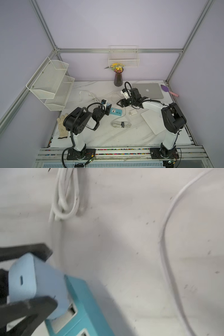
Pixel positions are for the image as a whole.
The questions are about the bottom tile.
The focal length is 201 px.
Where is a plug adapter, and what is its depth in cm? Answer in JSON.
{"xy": [36, 287], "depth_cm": 15.8}
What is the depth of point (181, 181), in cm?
21.0
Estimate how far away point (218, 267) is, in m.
0.170
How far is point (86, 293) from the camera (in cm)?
21.3
